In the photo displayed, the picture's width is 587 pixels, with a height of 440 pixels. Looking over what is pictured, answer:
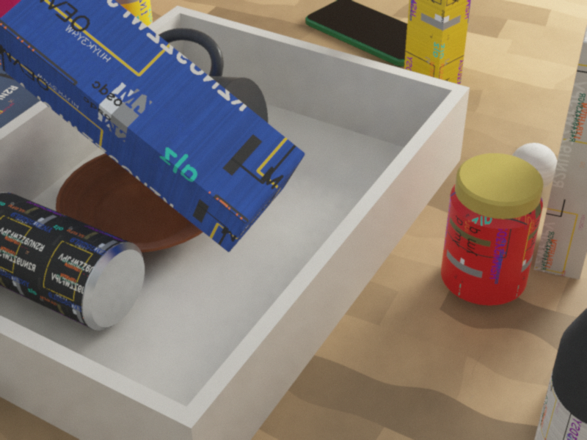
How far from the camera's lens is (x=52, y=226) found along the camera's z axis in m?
0.645

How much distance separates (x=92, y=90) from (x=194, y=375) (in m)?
0.203

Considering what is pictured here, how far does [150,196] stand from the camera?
2.522 ft

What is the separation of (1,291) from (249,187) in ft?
0.731

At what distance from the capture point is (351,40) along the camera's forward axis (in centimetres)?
96.6

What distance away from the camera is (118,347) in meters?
0.646

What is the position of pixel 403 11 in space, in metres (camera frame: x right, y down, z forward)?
(0.123, -0.234, 1.027)

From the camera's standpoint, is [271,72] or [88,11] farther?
[271,72]

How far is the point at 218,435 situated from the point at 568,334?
0.693 ft

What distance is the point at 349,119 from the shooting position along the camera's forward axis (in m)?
0.840

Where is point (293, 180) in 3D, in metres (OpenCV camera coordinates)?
(0.000, -0.034, 0.790)

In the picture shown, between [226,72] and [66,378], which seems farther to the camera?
[226,72]

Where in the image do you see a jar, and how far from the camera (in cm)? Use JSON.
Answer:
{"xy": [491, 228], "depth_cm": 62.2}

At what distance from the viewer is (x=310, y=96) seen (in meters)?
0.848

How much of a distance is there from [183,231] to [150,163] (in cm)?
12.2

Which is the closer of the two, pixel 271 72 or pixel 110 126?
pixel 110 126

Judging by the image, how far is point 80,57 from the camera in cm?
60.4

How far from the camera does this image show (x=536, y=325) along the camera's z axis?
2.169 ft

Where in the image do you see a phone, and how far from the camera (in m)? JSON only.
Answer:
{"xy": [362, 29], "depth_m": 0.980}
